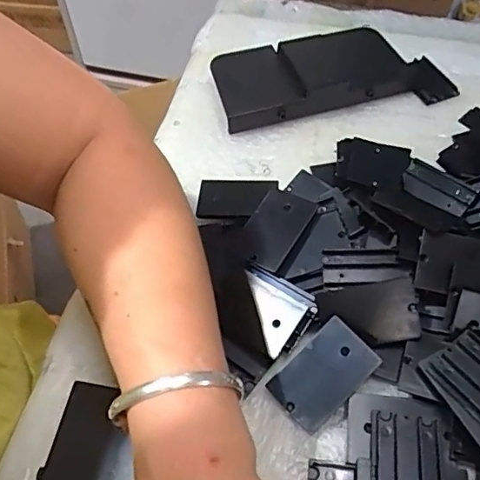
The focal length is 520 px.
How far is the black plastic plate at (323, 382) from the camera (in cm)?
28.5
